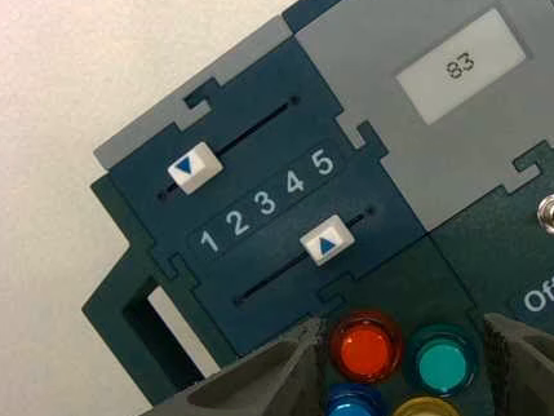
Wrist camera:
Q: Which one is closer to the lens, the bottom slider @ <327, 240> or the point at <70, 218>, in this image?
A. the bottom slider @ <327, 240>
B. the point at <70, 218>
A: A
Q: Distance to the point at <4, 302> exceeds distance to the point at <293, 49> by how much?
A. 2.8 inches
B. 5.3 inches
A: B
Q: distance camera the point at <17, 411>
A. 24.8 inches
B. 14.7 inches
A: B
